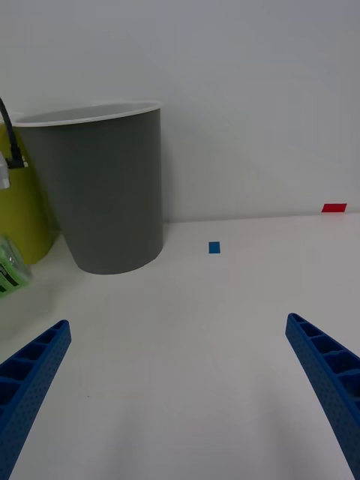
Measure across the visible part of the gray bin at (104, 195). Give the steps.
Real span: about 29.0 cm
Edge pixels: (84, 105), (94, 274)
Span in pixels = sqrt((94 - 84)^2 + (274 - 105)^2) = 169 px
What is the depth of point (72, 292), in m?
0.46
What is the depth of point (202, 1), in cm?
41.2
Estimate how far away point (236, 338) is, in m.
0.34
